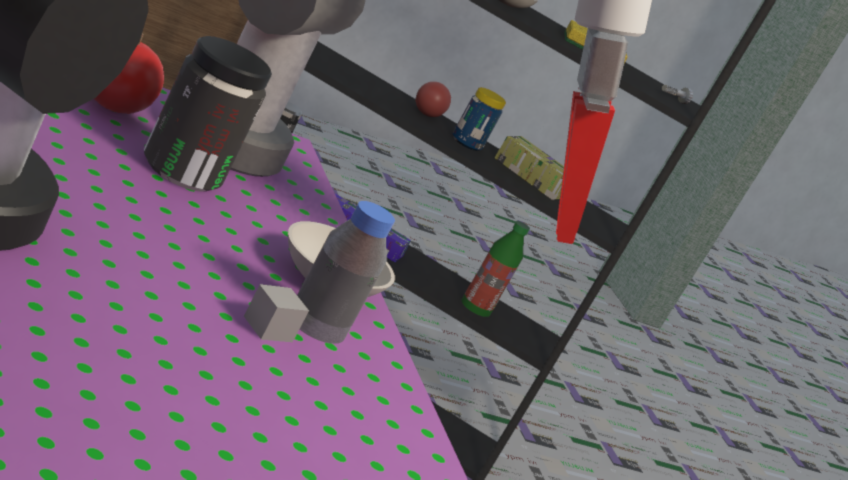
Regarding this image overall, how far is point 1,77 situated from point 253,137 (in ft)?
1.268

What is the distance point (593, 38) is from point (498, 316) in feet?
5.333

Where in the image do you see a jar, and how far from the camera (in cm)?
(207,114), 115.5 cm

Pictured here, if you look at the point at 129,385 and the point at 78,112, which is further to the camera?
the point at 78,112

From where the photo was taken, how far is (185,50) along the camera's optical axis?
3006mm

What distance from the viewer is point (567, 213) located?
116.1 centimetres

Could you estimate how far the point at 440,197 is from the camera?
4031 millimetres

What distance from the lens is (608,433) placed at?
3.180 meters

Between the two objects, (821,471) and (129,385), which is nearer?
(129,385)

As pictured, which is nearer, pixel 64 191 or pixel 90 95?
pixel 90 95

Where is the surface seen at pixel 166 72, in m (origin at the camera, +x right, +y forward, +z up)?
(-0.547, 3.018, 0.356)

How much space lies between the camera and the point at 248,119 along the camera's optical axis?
1.176 m

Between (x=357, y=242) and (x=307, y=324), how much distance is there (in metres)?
0.075

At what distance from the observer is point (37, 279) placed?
0.944m

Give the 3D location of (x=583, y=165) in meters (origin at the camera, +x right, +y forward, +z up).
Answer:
(0.128, 1.143, 0.060)

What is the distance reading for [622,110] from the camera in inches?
180.51

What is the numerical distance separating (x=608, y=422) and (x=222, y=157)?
2.189 metres

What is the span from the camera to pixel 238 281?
3.554 ft
